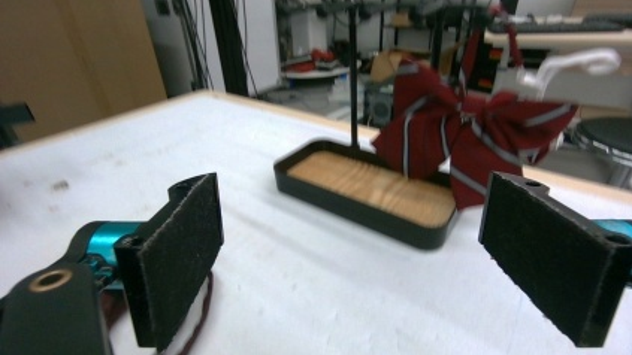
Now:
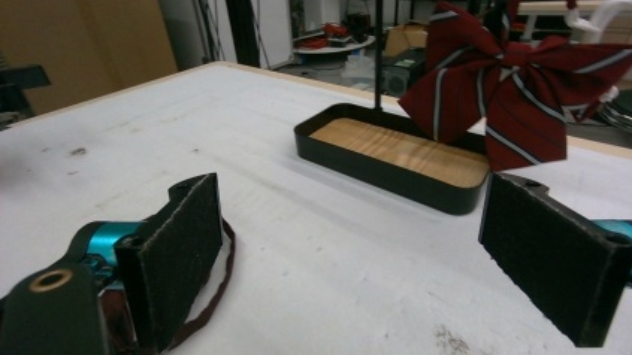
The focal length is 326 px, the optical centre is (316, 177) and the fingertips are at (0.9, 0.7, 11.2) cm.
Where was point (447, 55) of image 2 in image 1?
[413, 102]
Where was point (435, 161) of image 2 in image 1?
[407, 197]
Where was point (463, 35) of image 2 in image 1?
[425, 88]
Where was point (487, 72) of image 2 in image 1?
[449, 119]
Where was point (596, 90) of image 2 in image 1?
[545, 138]
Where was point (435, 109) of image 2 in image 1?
[404, 151]
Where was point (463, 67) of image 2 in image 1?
[428, 115]
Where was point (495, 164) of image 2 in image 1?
[459, 202]
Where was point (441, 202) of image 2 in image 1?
[412, 237]
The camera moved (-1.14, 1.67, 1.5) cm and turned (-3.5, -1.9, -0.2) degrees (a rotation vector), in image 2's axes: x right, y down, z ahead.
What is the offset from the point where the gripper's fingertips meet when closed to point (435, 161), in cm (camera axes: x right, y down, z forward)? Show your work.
Same point in image 1: (407, 197)
Lens distortion: small
Without the rotation = (407, 197) rotated by (3.5, 1.9, 0.2) degrees = (419, 177)
Disparity in x = 419 - 435 = -16 px
Pixels from centre = 419 - 316 = 103 px
Depth = (focal length * move right - pixels from centre * move ahead) / disparity = (326 * (-1.14) - 103 * 1.5) / (-16) = (-371.64 - 154.5) / (-16) = -526.14 / (-16) = 32.9 cm
Right of the camera = (x - centre x) * depth / focal length = (435 - 316) * 32.9 / 326 = 12.0 cm
Down from the camera = (y - centre y) * depth / focal length = (161 - 177) * 32.9 / 326 = -1.6 cm
Offset = (right, down, depth) - fingertips = (12.0, -1.6, 32.9) - (0.9, 0.7, 11.2) = (11.1, -2.3, 21.7) cm
Would the fingertips close on that exact spot? no
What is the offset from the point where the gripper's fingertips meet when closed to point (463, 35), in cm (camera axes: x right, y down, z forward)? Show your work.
Same point in image 1: (425, 88)
Lens distortion: small
Without the rotation = (425, 88) rotated by (3.5, 1.9, 0.2) degrees = (440, 65)
Disparity in y = 65 - 35 = 30 px
Pixels from centre = 65 - 177 = -112 px
Depth = (focal length * move down - pixels from centre * move ahead) / disparity = (326 * 1.67 - (-112) * 1.5) / 30 = (544.42 - (-168)) / 30 = 712.42 / 30 = 23.7 cm
Right of the camera = (x - centre x) * depth / focal length = (463 - 316) * 23.7 / 326 = 10.7 cm
Down from the camera = (y - centre y) * depth / focal length = (35 - 177) * 23.7 / 326 = -10.3 cm
Offset = (right, down, depth) - fingertips = (10.7, -10.3, 23.7) - (0.9, 0.7, 11.2) = (9.8, -11.0, 12.5) cm
Would the fingertips close on that exact spot? no
